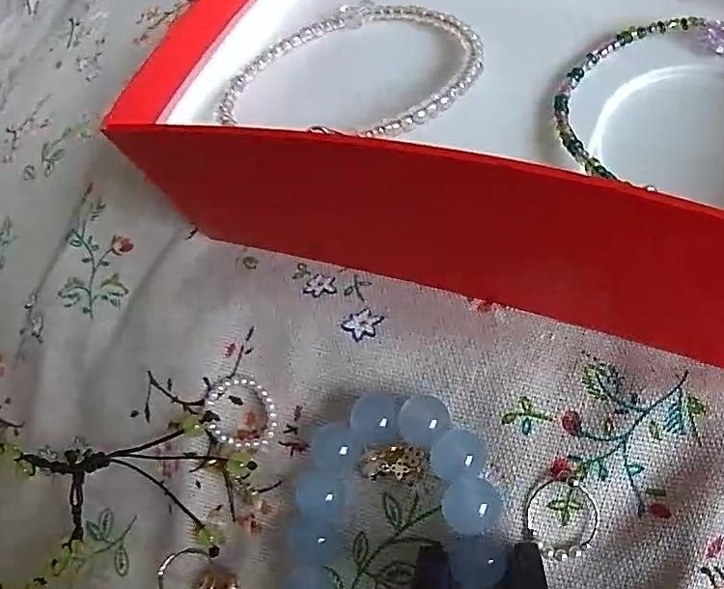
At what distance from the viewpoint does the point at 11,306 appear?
0.205 meters

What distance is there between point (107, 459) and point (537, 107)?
0.148m

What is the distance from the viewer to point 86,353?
0.592 ft

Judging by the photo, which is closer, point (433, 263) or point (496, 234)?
point (496, 234)

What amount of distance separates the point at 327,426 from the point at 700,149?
0.104 meters

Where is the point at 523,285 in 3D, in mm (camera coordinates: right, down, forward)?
(34, -2, 122)

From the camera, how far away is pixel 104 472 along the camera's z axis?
0.160 meters

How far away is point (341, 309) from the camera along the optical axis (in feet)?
0.496

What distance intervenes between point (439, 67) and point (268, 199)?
0.165ft

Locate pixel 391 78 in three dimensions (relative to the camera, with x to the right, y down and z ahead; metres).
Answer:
(0.005, -0.053, 0.138)

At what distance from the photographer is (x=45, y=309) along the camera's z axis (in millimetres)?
194

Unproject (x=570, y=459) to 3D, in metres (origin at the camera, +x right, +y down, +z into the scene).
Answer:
(0.044, 0.034, 0.116)

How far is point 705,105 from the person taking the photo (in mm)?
111

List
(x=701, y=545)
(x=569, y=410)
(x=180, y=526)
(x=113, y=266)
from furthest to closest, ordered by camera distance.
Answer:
(x=113, y=266) > (x=180, y=526) > (x=569, y=410) > (x=701, y=545)

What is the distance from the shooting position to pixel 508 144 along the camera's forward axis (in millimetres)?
119

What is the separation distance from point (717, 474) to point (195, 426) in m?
0.129

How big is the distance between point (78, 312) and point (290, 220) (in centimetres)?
9.3

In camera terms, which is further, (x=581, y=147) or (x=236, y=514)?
(x=236, y=514)

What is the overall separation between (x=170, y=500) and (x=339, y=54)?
124 millimetres

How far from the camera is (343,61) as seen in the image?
147mm

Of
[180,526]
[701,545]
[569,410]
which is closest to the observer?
[701,545]

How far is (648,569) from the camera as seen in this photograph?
0.328 feet

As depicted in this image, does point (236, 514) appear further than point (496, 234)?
Yes
